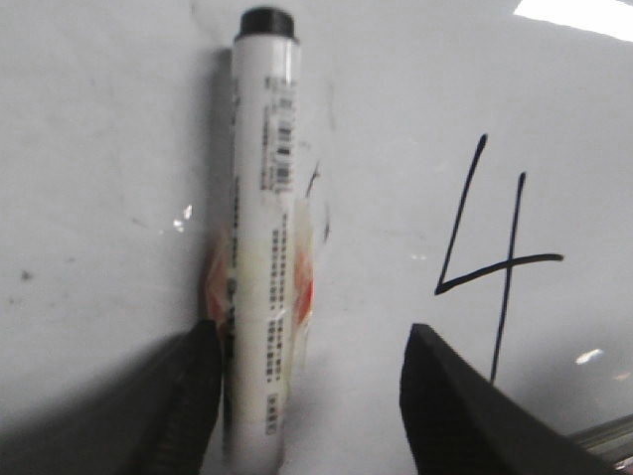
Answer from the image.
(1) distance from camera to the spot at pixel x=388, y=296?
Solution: Around 6.5 inches.
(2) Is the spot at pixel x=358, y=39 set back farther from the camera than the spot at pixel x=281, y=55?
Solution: Yes.
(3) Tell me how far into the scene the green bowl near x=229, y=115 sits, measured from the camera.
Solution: I can't find the green bowl in this picture.
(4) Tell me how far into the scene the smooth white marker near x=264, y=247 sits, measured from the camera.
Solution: Around 4.1 inches.
